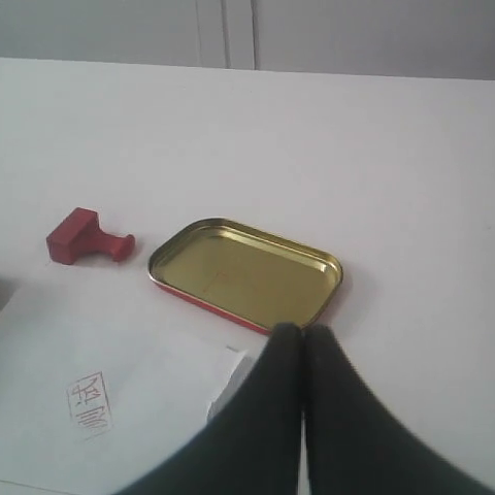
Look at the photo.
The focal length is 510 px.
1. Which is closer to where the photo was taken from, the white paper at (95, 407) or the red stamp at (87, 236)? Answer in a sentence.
Between the white paper at (95, 407) and the red stamp at (87, 236), the lens is nearest to the white paper.
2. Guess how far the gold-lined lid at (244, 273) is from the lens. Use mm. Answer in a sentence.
The z-distance from the camera to the gold-lined lid at (244, 273) is 368 millimeters.
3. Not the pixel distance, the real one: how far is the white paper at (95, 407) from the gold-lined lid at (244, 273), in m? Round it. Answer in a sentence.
The real-world distance between the white paper at (95, 407) and the gold-lined lid at (244, 273) is approximately 0.13 meters.
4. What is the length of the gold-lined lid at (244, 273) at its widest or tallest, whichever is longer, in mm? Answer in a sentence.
Taking its longest dimension, the gold-lined lid at (244, 273) measures about 133 millimeters.
